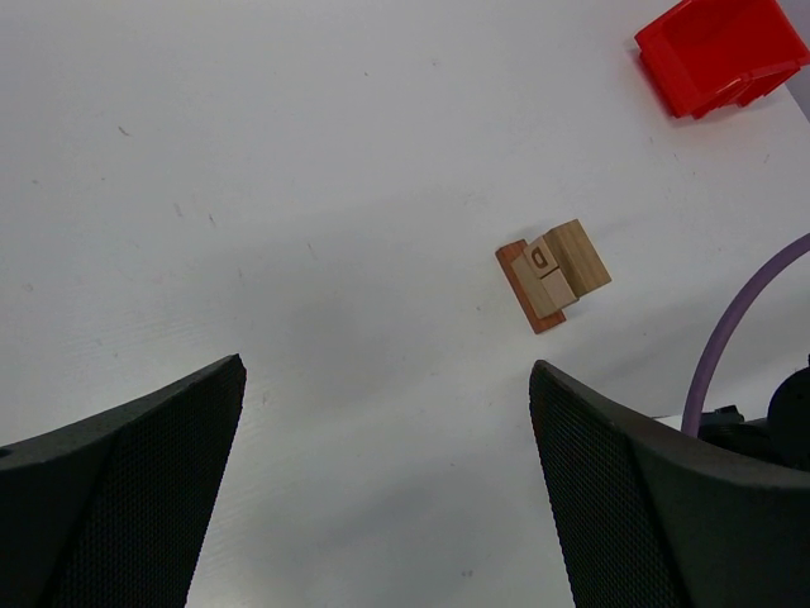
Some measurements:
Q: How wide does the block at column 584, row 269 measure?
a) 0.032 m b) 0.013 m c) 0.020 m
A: a
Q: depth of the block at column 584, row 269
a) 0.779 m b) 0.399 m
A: b
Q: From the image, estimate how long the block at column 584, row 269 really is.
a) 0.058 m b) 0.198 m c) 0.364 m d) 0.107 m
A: a
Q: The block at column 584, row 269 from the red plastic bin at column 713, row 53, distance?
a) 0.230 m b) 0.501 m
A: b
